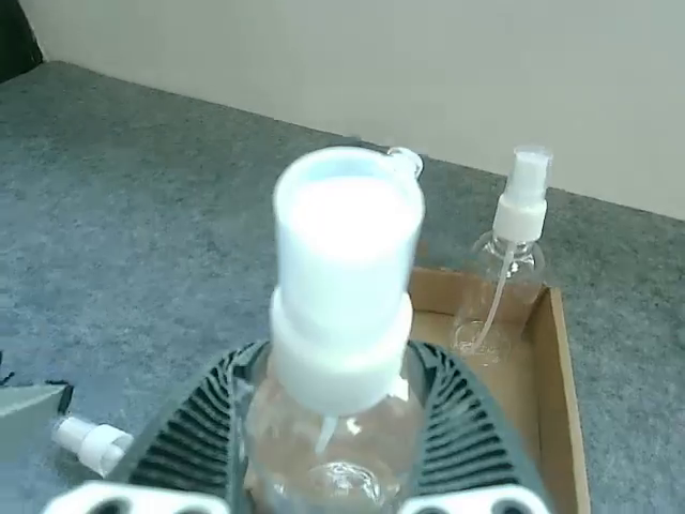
With columns numbered from the left edge, is the column shift that would bring the bottle at column 505, row 267 to the centre negative or positive?
A) positive
B) negative
Answer: B
To keep a napkin apart from the bottle at column 505, row 267, which side of the photo, left or right, should it be placed on?
A) right
B) left
Answer: B
